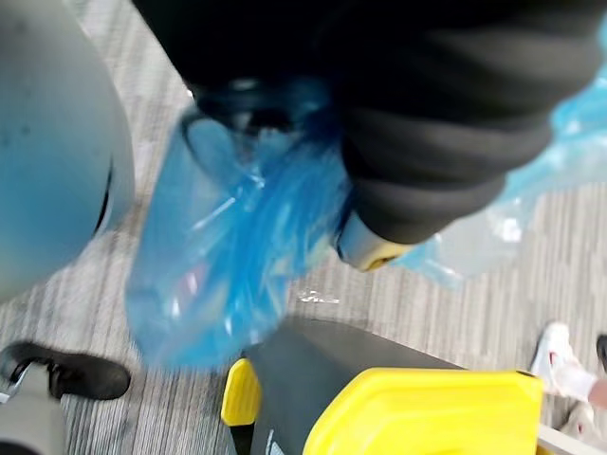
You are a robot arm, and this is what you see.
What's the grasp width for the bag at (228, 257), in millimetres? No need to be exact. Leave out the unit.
57
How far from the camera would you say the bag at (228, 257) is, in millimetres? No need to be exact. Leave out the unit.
98
